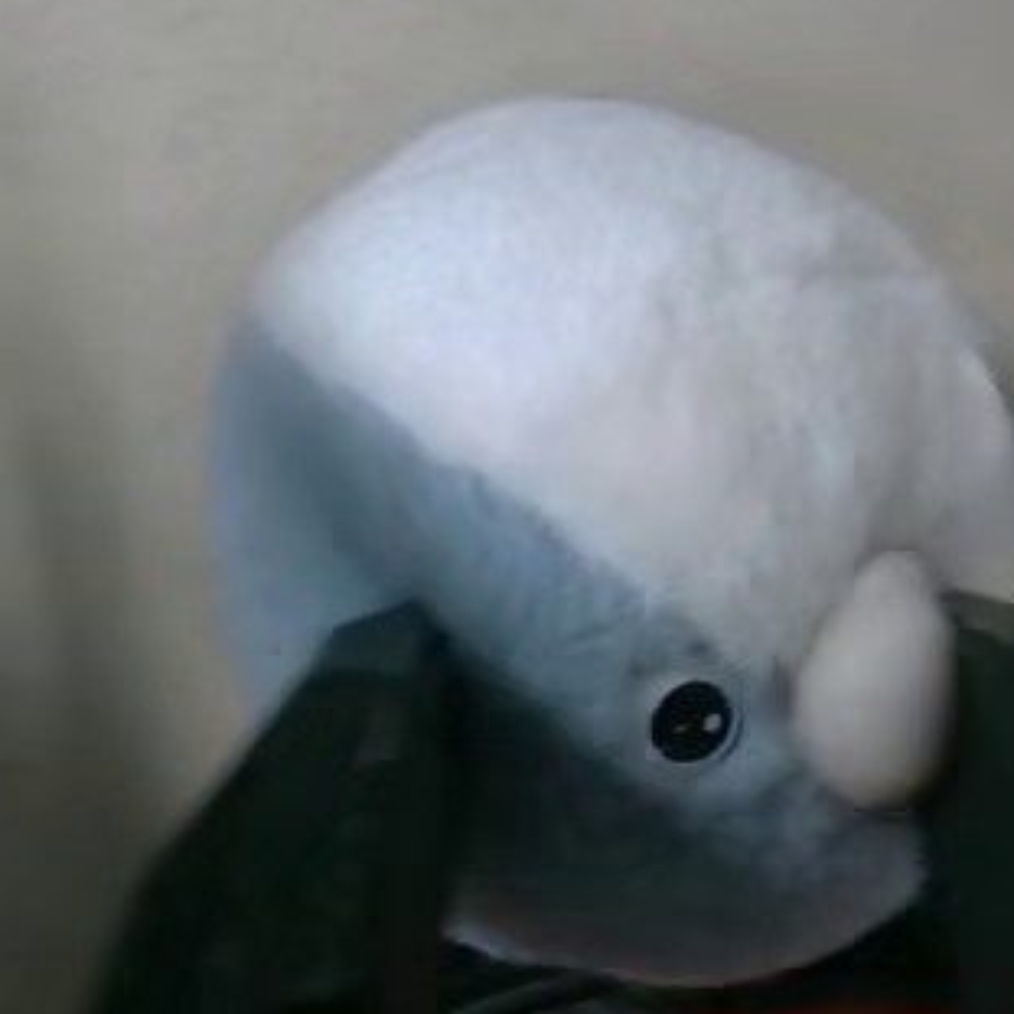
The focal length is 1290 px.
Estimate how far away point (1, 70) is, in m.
0.198
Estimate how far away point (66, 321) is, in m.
0.176
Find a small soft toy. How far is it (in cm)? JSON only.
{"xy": [595, 386], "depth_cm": 8.6}
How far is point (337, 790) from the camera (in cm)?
7.0
